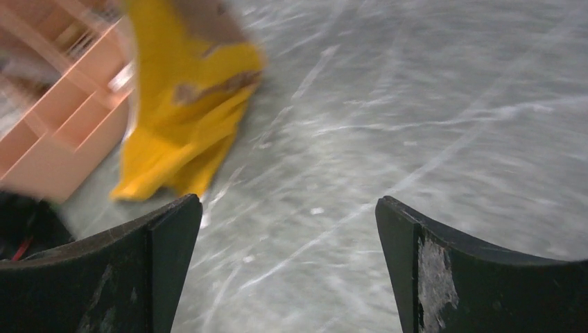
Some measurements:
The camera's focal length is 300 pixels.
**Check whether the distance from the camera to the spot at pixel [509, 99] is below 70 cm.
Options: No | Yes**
Yes

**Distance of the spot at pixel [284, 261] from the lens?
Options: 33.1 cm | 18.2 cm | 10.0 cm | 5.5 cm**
33.1 cm

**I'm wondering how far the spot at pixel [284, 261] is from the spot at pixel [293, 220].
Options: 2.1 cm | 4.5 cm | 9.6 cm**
4.5 cm

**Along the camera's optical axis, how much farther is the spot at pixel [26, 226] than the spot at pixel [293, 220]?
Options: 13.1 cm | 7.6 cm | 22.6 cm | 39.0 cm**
7.6 cm

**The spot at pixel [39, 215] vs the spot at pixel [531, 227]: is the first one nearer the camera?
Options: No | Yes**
No

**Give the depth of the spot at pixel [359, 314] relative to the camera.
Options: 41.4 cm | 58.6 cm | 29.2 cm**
29.2 cm

